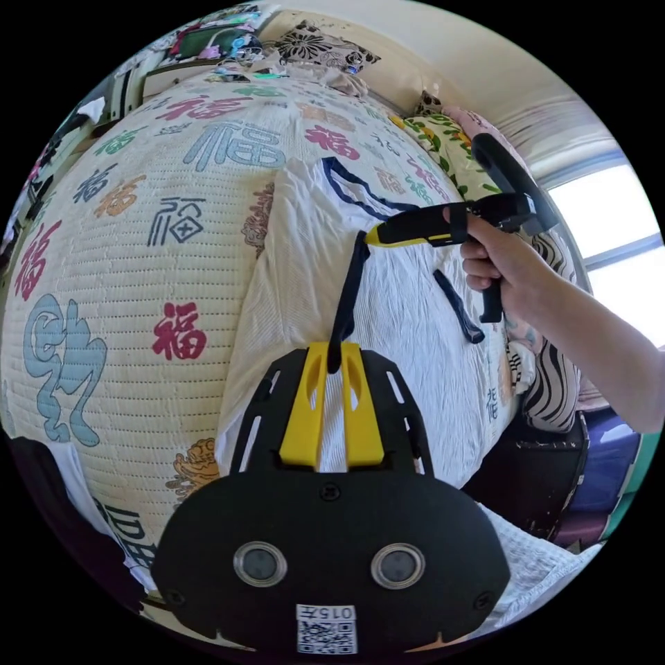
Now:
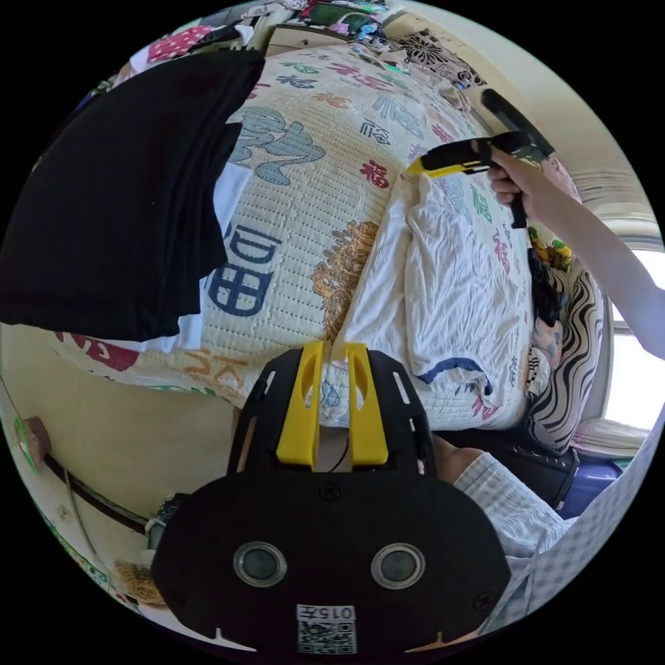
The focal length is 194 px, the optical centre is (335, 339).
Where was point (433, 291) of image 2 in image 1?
hidden
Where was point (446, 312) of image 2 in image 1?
hidden
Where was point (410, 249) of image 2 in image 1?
hidden
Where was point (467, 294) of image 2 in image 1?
hidden
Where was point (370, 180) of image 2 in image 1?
[174, 353]
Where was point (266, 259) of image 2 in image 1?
[142, 532]
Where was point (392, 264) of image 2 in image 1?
hidden
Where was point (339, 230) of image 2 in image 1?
[172, 477]
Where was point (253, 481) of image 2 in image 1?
on the gripper
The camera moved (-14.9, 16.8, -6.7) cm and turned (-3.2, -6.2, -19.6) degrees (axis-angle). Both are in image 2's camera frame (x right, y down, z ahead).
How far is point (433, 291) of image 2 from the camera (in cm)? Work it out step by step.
Same point in image 1: hidden, so can't triangulate
Depth ≈ 21.6 cm
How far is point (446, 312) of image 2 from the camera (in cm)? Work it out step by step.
Same point in image 1: hidden, so can't triangulate
Depth ≈ 25.0 cm
